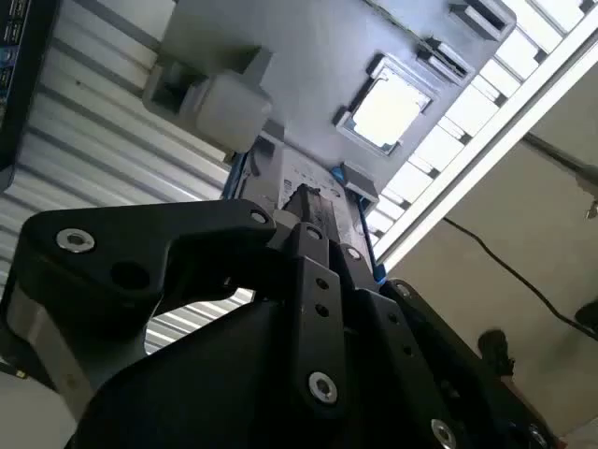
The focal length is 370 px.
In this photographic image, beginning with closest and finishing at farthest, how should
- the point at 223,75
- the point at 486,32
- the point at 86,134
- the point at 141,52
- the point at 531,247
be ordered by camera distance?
1. the point at 223,75
2. the point at 486,32
3. the point at 141,52
4. the point at 86,134
5. the point at 531,247

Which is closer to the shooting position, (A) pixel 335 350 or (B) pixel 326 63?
(A) pixel 335 350

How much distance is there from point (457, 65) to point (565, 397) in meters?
2.41

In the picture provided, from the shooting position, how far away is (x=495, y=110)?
1.023 ft

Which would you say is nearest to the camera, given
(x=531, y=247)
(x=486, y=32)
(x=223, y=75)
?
(x=223, y=75)

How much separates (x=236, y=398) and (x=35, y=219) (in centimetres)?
5.0

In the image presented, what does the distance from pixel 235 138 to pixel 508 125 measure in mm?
265

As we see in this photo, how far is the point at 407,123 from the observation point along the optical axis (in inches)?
11.58

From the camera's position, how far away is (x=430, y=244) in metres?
1.40

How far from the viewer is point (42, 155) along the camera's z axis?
32.7 centimetres

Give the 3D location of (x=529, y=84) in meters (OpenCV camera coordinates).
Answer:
(0.189, -0.118, 0.301)

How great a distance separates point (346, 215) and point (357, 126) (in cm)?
7.7

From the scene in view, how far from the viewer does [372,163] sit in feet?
1.08

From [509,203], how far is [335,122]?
1.24 m

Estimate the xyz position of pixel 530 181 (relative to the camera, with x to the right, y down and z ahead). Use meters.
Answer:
(0.795, -0.161, 1.261)

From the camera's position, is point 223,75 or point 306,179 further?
point 306,179

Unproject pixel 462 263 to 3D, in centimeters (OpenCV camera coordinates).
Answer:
(64.5, 14.2, 145.7)

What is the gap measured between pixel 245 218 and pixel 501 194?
139.9 centimetres

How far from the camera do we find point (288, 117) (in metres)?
0.31

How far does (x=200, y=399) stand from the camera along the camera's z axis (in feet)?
0.19

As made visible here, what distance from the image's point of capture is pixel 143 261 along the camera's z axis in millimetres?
72

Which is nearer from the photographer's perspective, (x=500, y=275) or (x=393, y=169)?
(x=393, y=169)

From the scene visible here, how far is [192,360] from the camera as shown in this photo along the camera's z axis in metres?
0.06
